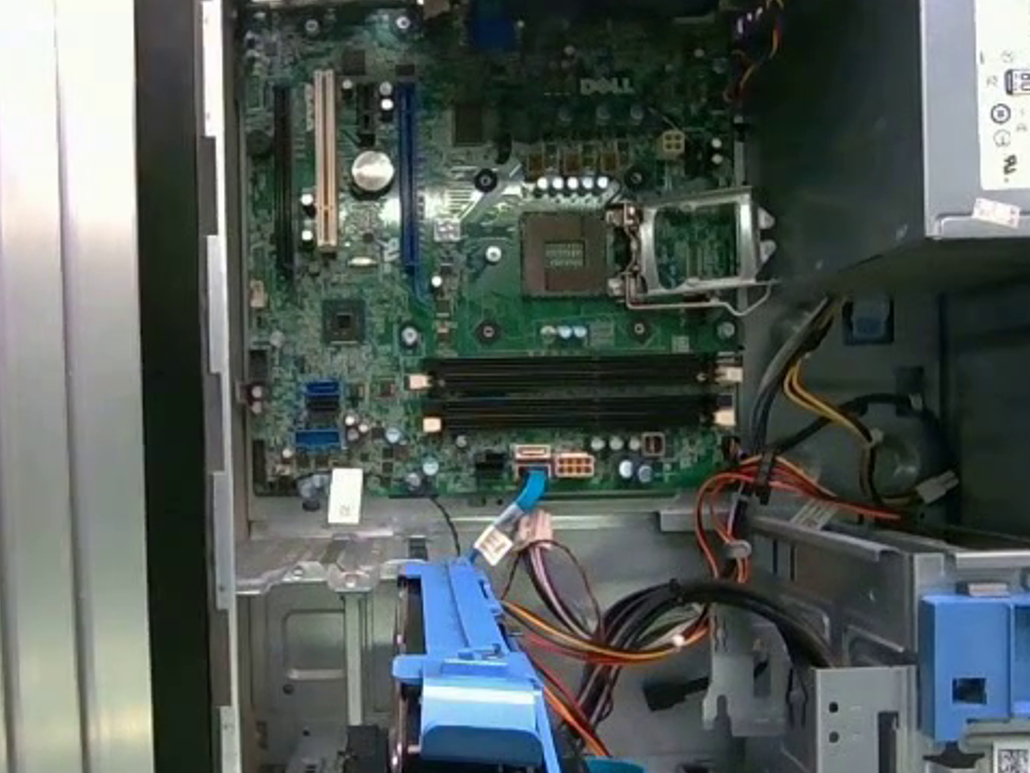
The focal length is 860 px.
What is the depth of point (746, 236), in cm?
39.9
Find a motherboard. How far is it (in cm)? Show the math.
Pixel: (504, 260)
Endpoints: (247, 252), (758, 244)
Span in pixels = sqrt((758 - 247)**2 + (252 - 244)**2) = 511 px
Physical span ~ 24.5 cm
Depth = focal length * physical span / span in pixels = 860 * 24.5 / 511 = 41.2 cm
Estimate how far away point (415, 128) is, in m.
0.417
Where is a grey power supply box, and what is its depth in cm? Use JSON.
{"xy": [920, 109], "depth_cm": 28.3}
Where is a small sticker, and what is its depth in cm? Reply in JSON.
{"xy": [1013, 763], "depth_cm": 27.9}
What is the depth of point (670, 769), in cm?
43.9
